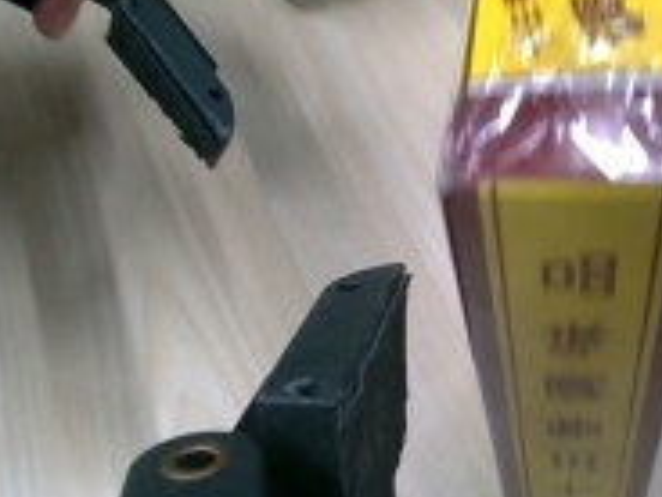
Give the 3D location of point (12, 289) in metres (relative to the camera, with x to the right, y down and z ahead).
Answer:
(-0.086, 0.012, 0.240)

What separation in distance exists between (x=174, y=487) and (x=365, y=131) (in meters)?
0.19

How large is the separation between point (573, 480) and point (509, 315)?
1.81 inches

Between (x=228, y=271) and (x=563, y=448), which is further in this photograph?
(x=228, y=271)

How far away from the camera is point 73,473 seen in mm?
198

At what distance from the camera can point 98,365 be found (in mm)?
216

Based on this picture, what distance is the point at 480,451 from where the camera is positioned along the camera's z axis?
0.567 feet

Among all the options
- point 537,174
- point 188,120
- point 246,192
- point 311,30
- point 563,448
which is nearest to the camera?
point 537,174

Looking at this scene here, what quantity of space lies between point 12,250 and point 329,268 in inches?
3.79

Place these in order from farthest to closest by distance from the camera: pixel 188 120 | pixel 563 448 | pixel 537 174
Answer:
pixel 188 120, pixel 563 448, pixel 537 174

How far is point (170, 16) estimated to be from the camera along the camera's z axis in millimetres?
196

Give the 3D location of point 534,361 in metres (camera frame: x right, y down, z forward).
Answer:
(0.025, 0.014, 0.093)

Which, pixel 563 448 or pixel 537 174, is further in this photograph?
pixel 563 448

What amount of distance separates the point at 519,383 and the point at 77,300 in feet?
0.53

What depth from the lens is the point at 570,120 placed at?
7.4 centimetres

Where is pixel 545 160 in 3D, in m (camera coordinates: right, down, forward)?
(0.020, -0.008, 0.072)

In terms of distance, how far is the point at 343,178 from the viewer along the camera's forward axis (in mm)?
234

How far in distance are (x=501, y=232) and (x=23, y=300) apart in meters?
0.19

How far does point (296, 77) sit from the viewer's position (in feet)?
0.87

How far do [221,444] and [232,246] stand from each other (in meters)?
0.16

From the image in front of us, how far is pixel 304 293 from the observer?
0.21 m

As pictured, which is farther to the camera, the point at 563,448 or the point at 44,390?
the point at 44,390

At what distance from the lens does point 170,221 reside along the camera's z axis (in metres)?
0.24
